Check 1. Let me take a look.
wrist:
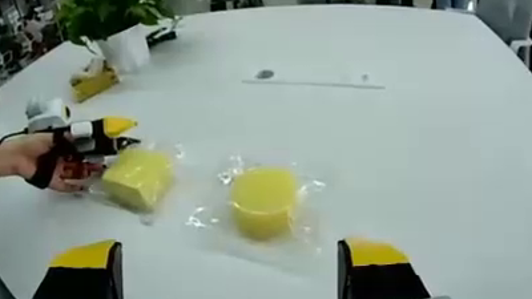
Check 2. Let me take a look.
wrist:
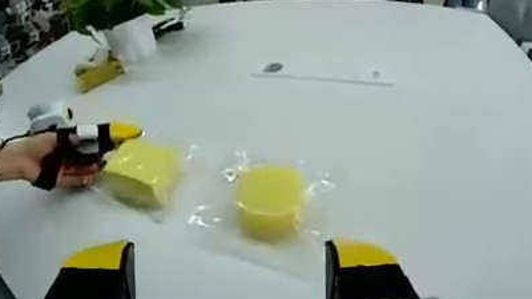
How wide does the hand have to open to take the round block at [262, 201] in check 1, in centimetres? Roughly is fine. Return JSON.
{"value_cm": 7}
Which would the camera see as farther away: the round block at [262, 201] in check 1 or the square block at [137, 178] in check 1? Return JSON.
{"value": "square block"}
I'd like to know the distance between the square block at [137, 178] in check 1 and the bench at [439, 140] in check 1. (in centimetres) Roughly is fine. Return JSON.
{"value_cm": 44}
